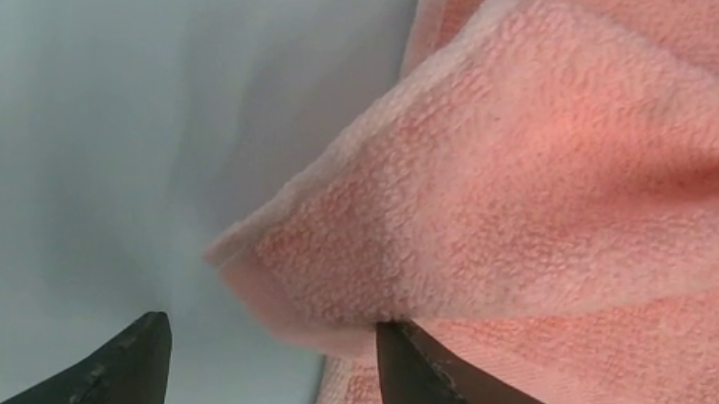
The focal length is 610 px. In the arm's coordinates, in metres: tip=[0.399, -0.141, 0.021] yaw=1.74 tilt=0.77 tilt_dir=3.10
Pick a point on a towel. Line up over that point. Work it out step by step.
Towel: at (552, 199)
Where the gripper would land: (270, 328)
Error right in the image ~ 0.066 m
Error up in the image ~ 0.030 m
Image right, in the arm's axes = (cos(yaw), sin(yaw)) = (cos(1.74), sin(1.74)) = (-0.168, 0.986)
Image up, in the arm's axes = (-sin(yaw), cos(yaw)) = (-0.986, -0.168)
Move = error right * image right + error up * image up = 0.066 * (-0.168, 0.986) + 0.030 * (-0.986, -0.168) = (-0.041, 0.060) m
Goal = tip + move = (0.399, -0.141) + (-0.041, 0.060) = (0.358, -0.081) m
Distance to move = sqrt((-0.041)**2 + 0.060**2) = 0.073 m
Lined up to begin with (within 0.02 m)? 0.073 >= 0.02, so no
